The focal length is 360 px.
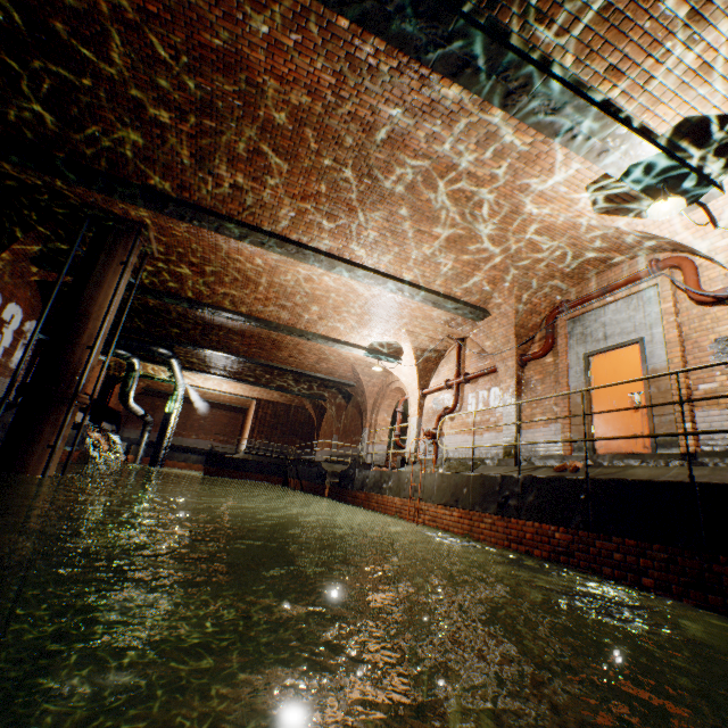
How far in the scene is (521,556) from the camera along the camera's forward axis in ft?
19.0

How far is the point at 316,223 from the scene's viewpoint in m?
7.72

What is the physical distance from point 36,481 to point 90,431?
505 inches

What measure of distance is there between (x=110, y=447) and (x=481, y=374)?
19.0 meters

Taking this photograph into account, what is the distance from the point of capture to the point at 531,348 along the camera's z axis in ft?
31.9

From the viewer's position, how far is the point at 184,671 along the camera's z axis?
8844mm

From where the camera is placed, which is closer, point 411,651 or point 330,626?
point 411,651

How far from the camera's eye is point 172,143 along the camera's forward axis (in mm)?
6387

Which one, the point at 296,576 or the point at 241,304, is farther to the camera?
the point at 296,576

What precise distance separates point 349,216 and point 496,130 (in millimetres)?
3201

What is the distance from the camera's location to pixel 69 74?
5512 millimetres

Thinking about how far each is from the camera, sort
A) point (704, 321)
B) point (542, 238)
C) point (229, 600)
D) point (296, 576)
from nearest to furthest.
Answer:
1. point (704, 321)
2. point (542, 238)
3. point (229, 600)
4. point (296, 576)

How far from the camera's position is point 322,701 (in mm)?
7789

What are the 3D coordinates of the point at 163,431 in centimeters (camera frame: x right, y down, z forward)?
(-1304, 440, 2364)

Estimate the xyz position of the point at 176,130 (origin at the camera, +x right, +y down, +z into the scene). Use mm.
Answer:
(-3169, -3958, 6164)

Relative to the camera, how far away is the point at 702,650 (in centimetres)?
362

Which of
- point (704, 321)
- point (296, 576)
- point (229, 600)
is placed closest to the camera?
point (704, 321)

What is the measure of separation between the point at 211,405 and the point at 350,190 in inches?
1226

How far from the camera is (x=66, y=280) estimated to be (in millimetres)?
11977

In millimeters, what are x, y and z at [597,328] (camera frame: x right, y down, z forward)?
(5112, -784, 7961)

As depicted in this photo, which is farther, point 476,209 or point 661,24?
point 476,209

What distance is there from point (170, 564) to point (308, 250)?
17.3 metres

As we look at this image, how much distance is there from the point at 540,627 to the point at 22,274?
15.2 metres
